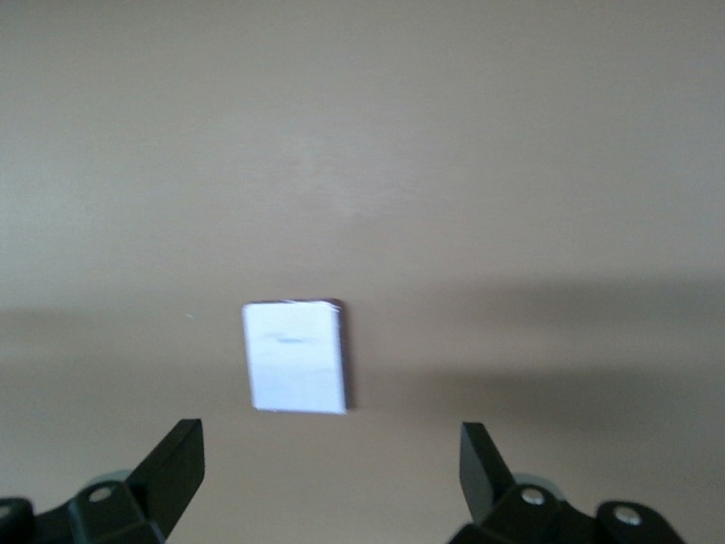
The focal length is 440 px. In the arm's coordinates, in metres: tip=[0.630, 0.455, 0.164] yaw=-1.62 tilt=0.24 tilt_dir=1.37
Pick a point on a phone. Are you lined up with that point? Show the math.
Phone: at (295, 357)
Where the gripper would land: (402, 336)
Gap right in the picture ≈ -0.077 m
Gap up in the picture ≈ -0.015 m
Picture right, in the arm's axes = (cos(yaw), sin(yaw)) = (cos(-1.62), sin(-1.62)) = (-0.049, -0.999)
Picture up, in the arm's axes = (-sin(yaw), cos(yaw)) = (0.999, -0.049)
Move = gap right × picture right + gap up × picture up = -0.077 × (-0.049, -0.999) + (-0.015) × (0.999, -0.049) = (-0.011, 0.078) m
Target = tip + move = (0.630, 0.455) + (-0.011, 0.078) = (0.619, 0.533) m
Distance to move = √((-0.011)² + 0.078²) = 0.079 m
Lined up (within 0.02 m)? 0.079 ≥ 0.02, so no
